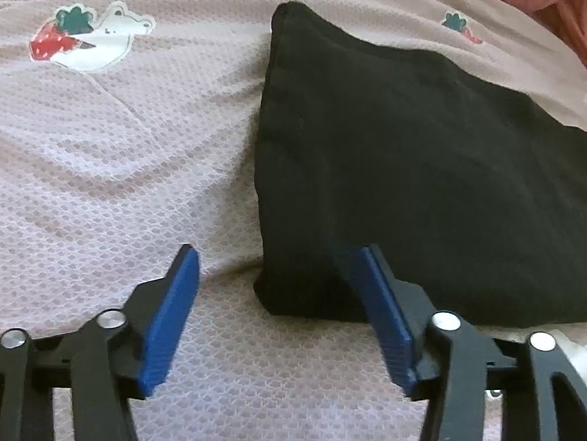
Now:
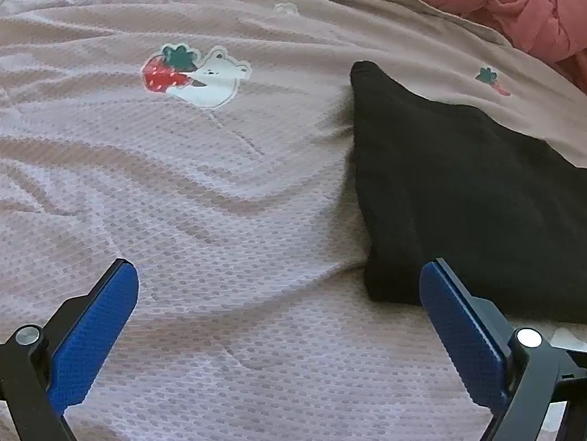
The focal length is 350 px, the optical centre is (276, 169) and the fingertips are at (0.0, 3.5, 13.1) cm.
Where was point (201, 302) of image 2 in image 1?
[40, 313]
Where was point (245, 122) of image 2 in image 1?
[130, 83]
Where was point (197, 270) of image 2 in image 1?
[40, 272]
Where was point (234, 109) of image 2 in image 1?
[120, 70]
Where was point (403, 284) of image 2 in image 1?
[317, 289]
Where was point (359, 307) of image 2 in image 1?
[249, 323]
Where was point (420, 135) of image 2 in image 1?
[357, 84]
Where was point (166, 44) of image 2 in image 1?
[61, 7]
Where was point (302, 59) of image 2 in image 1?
[219, 8]
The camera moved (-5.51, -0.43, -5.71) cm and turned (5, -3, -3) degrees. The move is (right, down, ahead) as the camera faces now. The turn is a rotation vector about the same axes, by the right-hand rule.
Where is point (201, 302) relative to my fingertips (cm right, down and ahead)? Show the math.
In image 1: (40, 313)
Lens distortion: too large to triangulate
Depth by eye ≈ 15.6 cm
Right of the camera ≈ -3.6 cm
Down from the camera ≈ 6.3 cm
Offset = (right, down, depth) - fingertips = (-3.6, 6.3, 15.6) - (0.0, 3.5, 13.1) = (-3.6, 2.8, 2.5) cm
Would the fingertips close on that exact spot? no
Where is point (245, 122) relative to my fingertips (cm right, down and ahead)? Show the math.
In image 1: (130, 83)
Lens distortion: too large to triangulate
Depth by eye ≈ 26.8 cm
Right of the camera = (x - centre x) · depth / focal length = (245 - 276) · 26.8 / 350 = -2.4 cm
Down from the camera = (y - centre y) · depth / focal length = (122 - 169) · 26.8 / 350 = -3.6 cm
Offset = (right, down, depth) - fingertips = (-2.4, -3.6, 26.8) - (0.0, 3.5, 13.1) = (-2.4, -7.1, 13.7) cm
Would the fingertips close on that exact spot? no
